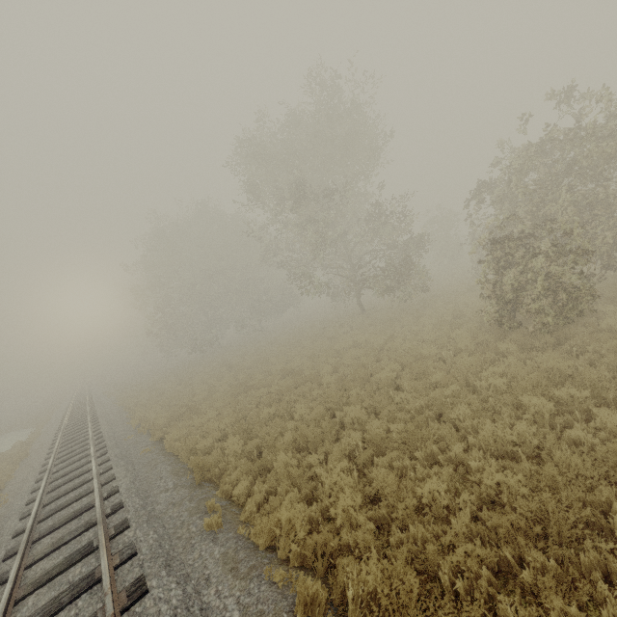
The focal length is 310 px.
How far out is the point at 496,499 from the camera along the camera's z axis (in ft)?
15.9

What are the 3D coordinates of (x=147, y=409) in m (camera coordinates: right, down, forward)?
(-9.90, 6.17, 18.91)

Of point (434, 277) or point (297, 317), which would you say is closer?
point (434, 277)

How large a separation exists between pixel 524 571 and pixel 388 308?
19.9 m

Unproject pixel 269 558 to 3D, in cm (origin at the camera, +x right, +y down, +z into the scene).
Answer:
(-63, 406, 501)

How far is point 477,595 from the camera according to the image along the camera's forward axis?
3463 mm

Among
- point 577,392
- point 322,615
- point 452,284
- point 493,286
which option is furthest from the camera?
point 452,284

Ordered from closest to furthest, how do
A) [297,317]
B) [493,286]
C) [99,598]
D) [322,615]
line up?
[322,615] < [99,598] < [493,286] < [297,317]

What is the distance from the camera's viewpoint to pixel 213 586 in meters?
4.71

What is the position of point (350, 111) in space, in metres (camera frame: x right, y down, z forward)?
(2.92, -13.75, 21.52)

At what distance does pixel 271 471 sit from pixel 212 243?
108 ft

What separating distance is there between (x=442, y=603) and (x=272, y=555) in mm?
2763

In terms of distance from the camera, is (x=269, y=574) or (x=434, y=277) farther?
(x=434, y=277)

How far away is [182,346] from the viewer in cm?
3394

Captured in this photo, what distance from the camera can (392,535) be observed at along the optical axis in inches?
186

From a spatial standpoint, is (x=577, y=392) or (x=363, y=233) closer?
(x=577, y=392)

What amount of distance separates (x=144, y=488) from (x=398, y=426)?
23.9ft

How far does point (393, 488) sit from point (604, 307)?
9.72 m

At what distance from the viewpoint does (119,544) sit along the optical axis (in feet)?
20.9

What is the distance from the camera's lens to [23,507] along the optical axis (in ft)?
33.4

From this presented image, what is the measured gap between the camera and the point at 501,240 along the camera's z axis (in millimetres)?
10312
